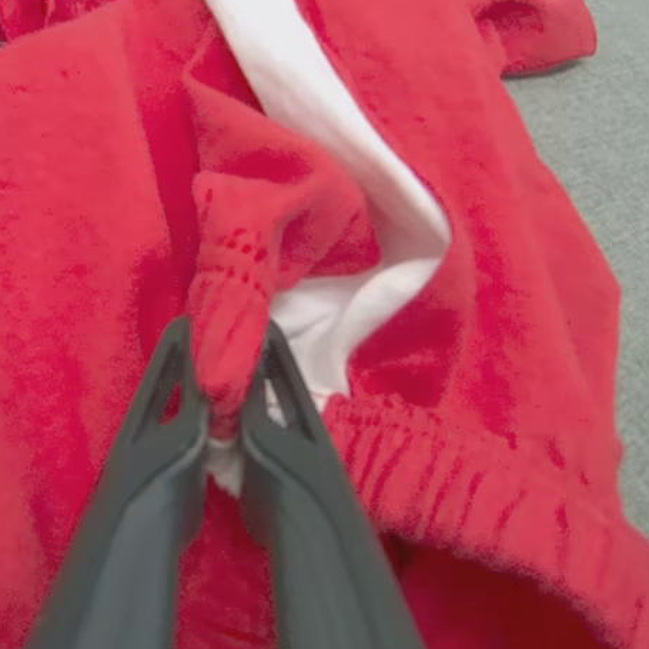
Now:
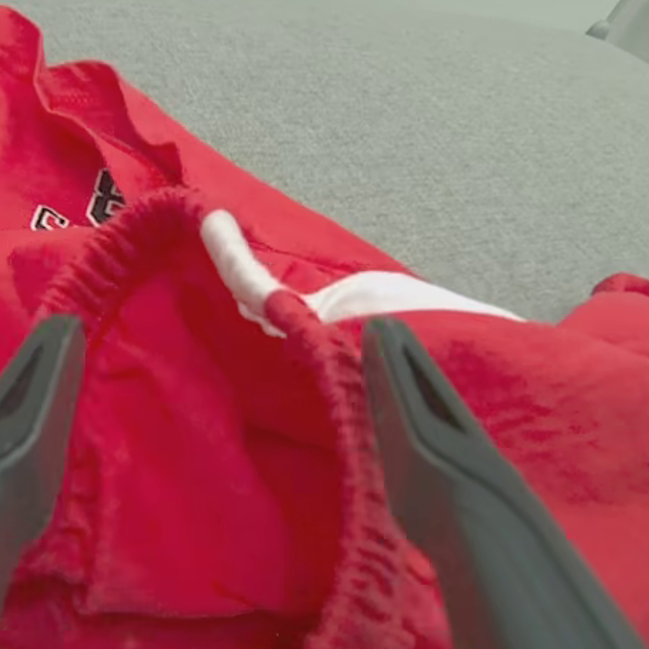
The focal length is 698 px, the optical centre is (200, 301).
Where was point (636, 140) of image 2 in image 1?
out of view
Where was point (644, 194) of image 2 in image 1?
out of view
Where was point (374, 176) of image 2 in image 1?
out of view
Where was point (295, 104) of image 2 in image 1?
out of view
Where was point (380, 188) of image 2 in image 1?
hidden
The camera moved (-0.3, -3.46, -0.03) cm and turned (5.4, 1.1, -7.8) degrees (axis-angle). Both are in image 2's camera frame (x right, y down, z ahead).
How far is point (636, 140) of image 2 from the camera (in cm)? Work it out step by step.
Match in image 1: out of view, so can't triangulate
Depth ≈ 39.7 cm
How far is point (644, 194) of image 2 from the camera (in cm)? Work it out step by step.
Match in image 1: out of view, so can't triangulate
Depth ≈ 34.3 cm
